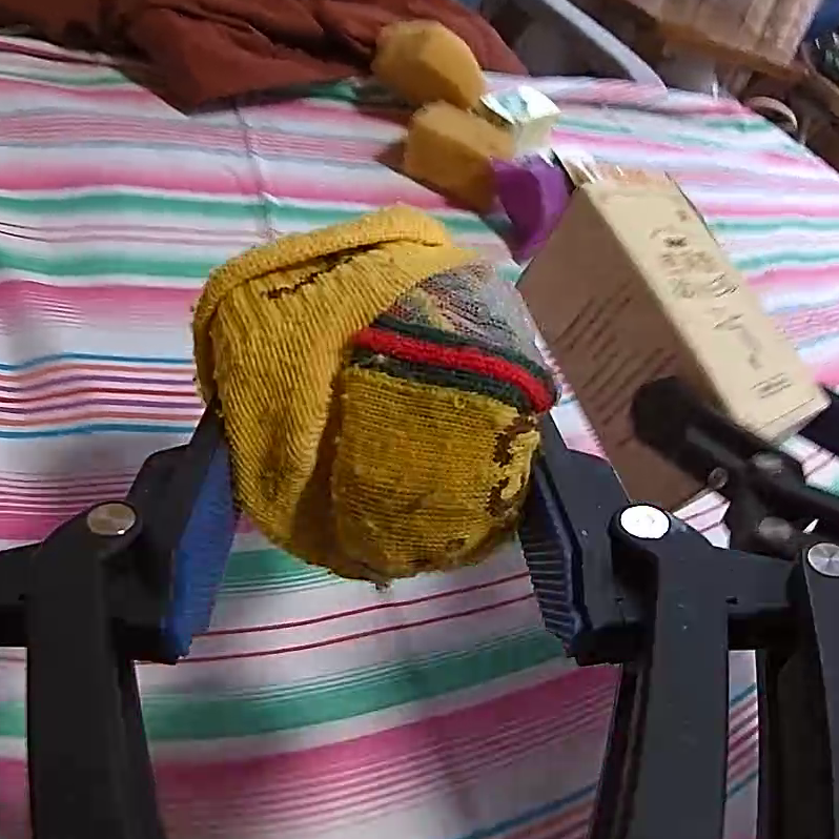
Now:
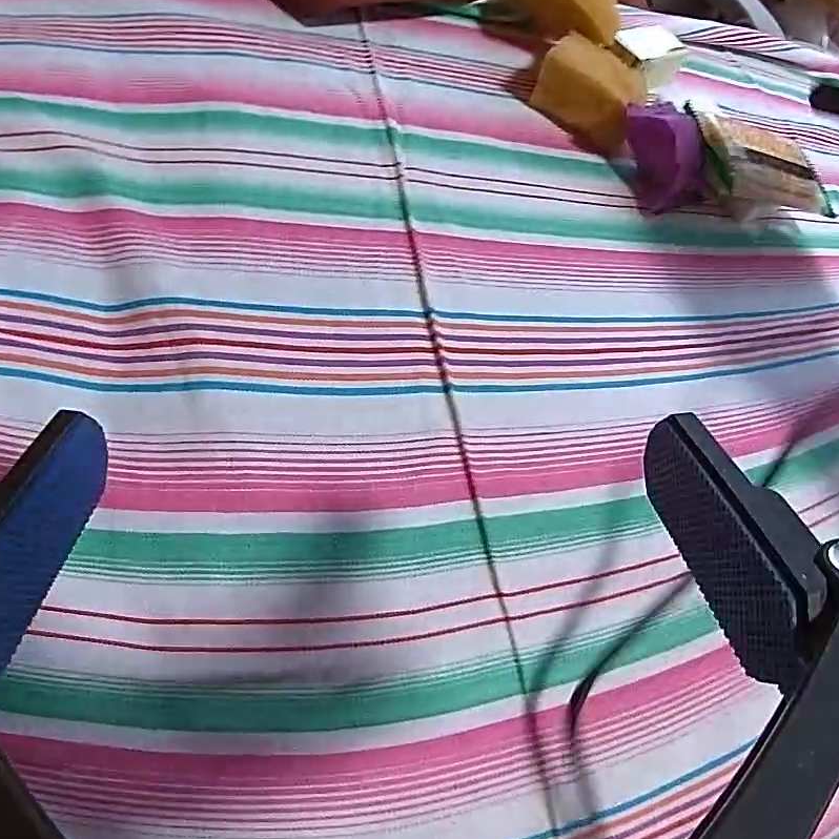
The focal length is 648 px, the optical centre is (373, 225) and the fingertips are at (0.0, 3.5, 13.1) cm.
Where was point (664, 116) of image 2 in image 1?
[530, 167]
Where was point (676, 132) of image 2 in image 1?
[542, 182]
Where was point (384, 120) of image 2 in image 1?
[260, 194]
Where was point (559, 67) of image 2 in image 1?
[423, 132]
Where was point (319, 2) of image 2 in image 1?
[199, 93]
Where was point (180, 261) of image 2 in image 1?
[76, 323]
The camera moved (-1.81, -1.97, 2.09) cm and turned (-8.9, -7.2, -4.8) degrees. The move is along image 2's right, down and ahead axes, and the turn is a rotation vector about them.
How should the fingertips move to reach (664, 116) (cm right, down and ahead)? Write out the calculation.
Same point in image 1: (530, 167)
Lens distortion: too large to triangulate
Depth ≈ 31.5 cm
Right of the camera ≈ 15.5 cm
Down from the camera ≈ -5.8 cm
Offset = (right, down, depth) - fingertips = (15.5, -5.8, 31.5) - (0.0, 3.5, 13.1) = (15.5, -9.3, 18.4) cm
Between the fingers? no
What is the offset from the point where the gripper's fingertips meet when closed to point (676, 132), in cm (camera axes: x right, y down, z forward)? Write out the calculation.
Same point in image 1: (542, 182)
Lens distortion: too large to triangulate
Depth ≈ 30.9 cm
Right of the camera ≈ 15.8 cm
Down from the camera ≈ -4.8 cm
Offset = (right, down, depth) - fingertips = (15.8, -4.8, 30.9) - (0.0, 3.5, 13.1) = (15.8, -8.3, 17.8) cm
Between the fingers? no
